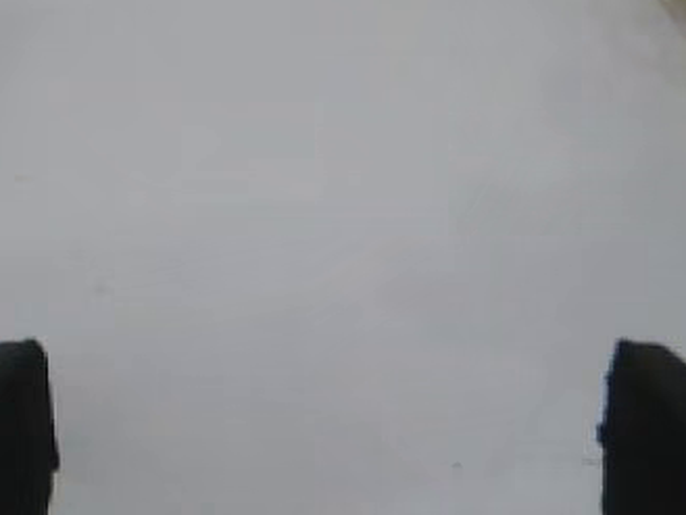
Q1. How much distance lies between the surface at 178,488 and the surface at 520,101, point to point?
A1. Close to 20.8 centimetres.

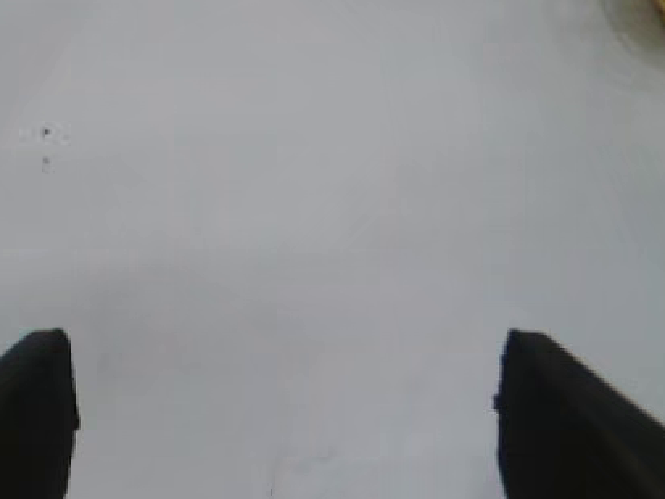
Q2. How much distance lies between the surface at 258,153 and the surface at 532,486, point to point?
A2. Close to 31.1 centimetres.

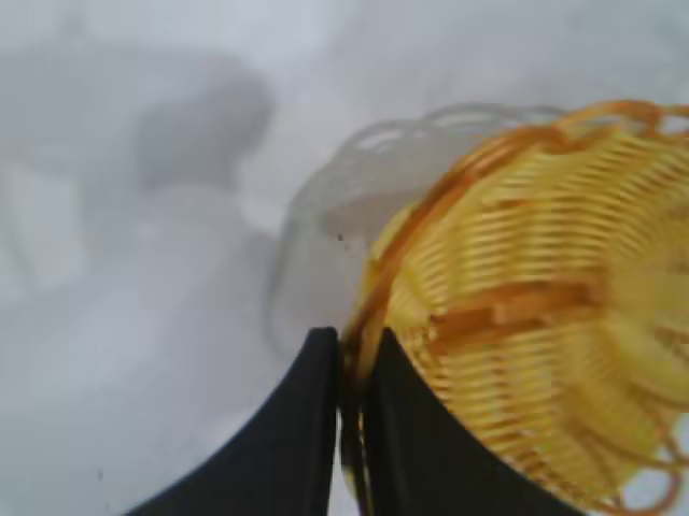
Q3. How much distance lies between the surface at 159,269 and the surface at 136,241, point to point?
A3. Close to 1.3 centimetres.

